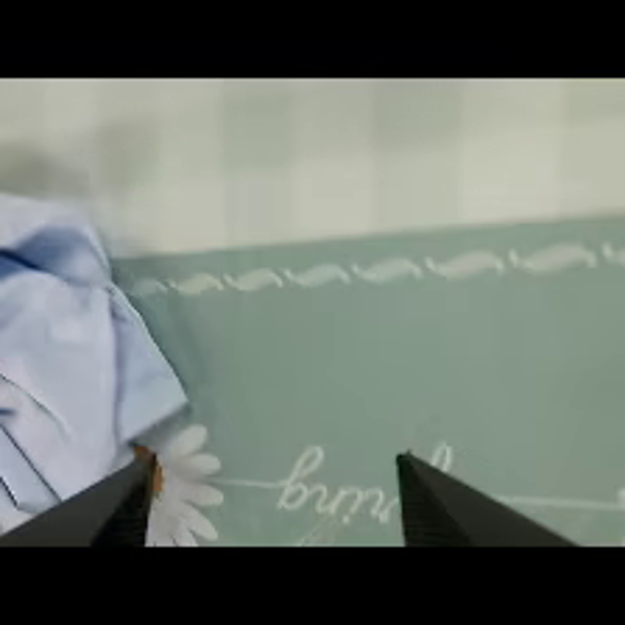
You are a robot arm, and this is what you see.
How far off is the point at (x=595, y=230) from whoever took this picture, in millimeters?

267 millimeters

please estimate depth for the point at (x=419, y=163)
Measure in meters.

0.293 meters

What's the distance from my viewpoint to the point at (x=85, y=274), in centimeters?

35.4 centimeters

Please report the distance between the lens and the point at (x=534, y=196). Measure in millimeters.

275 millimeters

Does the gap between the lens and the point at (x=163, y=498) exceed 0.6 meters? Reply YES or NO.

NO

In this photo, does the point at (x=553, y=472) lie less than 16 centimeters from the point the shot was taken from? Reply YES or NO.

NO

